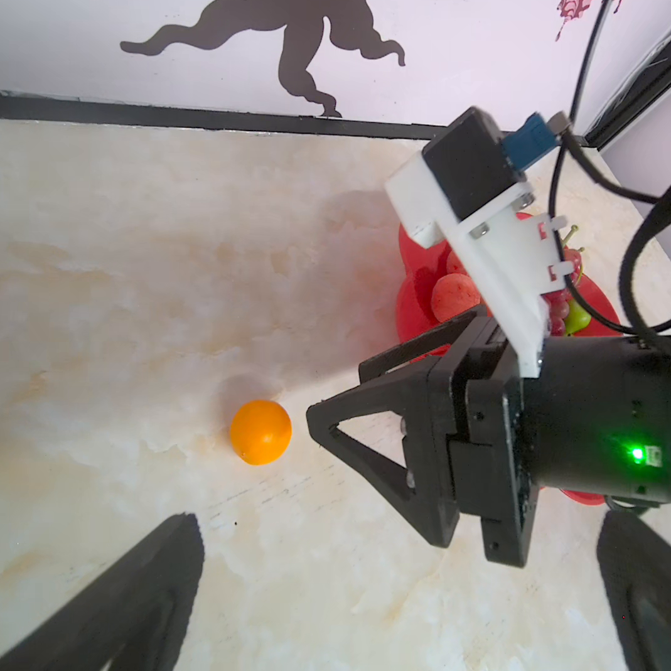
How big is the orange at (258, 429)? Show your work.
Actual span ≈ 3.2 cm
Opposite edges: (239, 410), (282, 453)
Apparent span = √((282 - 239)² + (453 - 410)²) = 61 px
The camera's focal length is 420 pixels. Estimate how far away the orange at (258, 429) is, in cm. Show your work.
Distance = focal length × actual span / apparent span = 420 × 3.2 / 61 = 22.0 cm
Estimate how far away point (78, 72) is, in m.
0.30
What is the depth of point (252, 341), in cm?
27.3
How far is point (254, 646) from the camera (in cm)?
20.5
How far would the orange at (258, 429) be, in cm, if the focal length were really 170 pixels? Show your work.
Distance = focal length × actual span / apparent span = 170 × 3.2 / 61 = 8.9 cm
